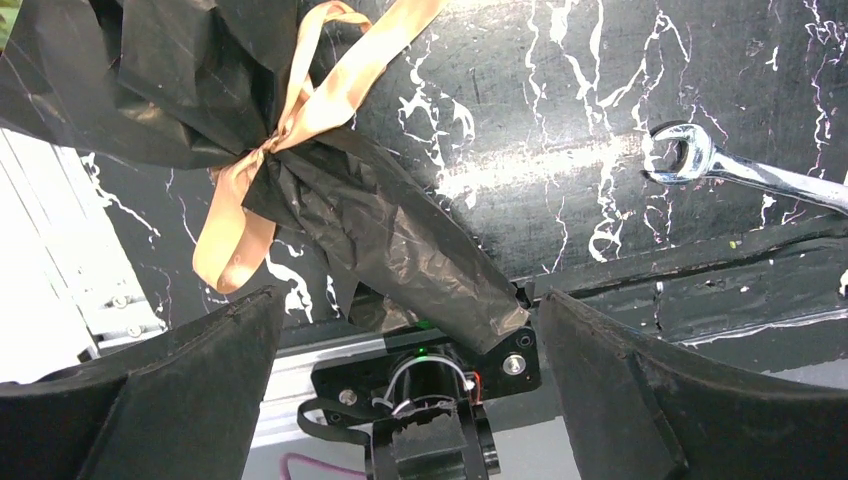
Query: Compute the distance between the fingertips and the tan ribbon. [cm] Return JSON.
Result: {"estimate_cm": 20}
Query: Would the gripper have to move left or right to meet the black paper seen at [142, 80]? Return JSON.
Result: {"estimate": "left"}
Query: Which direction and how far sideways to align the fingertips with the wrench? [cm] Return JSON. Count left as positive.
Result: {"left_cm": -22}
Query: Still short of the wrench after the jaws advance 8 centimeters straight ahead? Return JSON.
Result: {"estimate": true}
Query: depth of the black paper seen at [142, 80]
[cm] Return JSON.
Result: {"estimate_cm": 19}
